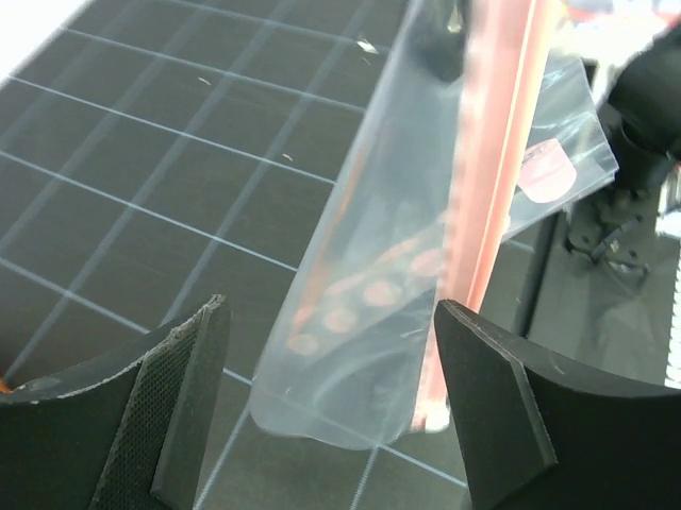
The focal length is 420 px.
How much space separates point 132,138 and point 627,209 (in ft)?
1.729

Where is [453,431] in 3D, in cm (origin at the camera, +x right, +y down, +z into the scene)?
(8.7, 13.6, 32.3)

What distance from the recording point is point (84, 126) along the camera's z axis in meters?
0.501

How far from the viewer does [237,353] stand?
1.195ft

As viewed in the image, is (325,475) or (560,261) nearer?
(325,475)

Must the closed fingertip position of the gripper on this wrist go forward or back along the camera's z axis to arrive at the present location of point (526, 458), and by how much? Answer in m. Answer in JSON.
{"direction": "back", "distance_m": 0.070}

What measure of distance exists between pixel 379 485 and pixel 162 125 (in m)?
0.444

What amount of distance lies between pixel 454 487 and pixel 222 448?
18.1cm

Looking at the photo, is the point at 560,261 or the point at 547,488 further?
the point at 560,261

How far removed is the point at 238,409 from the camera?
1.127 feet

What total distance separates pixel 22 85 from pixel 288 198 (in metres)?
0.416

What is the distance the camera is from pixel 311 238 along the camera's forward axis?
41.0 cm

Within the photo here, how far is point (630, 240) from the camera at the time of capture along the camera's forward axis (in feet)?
1.214

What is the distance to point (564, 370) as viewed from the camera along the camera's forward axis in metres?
0.082

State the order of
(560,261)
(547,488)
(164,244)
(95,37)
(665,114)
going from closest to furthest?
(547,488)
(665,114)
(560,261)
(164,244)
(95,37)

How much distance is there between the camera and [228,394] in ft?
1.146

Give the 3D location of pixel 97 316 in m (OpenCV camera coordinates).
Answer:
(-0.230, 0.055, 0.390)

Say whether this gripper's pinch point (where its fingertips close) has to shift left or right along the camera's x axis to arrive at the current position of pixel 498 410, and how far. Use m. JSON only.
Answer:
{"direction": "right", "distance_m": 0.038}

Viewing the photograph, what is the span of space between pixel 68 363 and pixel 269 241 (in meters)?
0.211

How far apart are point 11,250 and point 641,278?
61.0cm

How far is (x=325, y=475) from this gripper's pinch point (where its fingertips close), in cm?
22.5

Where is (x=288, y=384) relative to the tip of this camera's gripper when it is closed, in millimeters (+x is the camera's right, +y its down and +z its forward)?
(-41, 88, 201)

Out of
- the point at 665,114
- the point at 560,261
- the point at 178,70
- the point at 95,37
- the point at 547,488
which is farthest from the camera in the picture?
the point at 95,37

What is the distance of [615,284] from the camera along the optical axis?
0.361m

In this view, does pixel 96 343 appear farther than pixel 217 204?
No

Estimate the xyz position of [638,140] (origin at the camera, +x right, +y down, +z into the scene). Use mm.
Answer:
(239, -94, 332)

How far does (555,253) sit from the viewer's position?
1.245 feet
